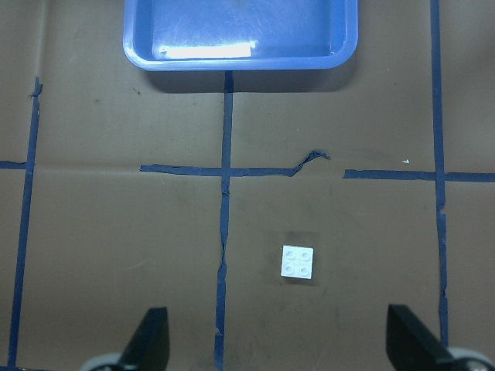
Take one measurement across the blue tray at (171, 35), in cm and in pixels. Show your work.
Physical size ≈ 26.2 cm
Edges: (124, 35), (357, 35)
Apparent size = 357 − 124 = 233 px
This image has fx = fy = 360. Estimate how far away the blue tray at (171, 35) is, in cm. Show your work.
Distance from the camera = focal length × physical size ÷ apparent size = 360 × 26.2 ÷ 233 = 40.5 cm
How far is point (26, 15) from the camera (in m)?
0.461
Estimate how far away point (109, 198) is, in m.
0.425
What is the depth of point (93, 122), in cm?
43.7
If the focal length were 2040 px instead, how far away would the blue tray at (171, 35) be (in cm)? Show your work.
Distance from the camera = focal length × physical size ÷ apparent size = 2040 × 26.2 ÷ 233 = 229.4 cm
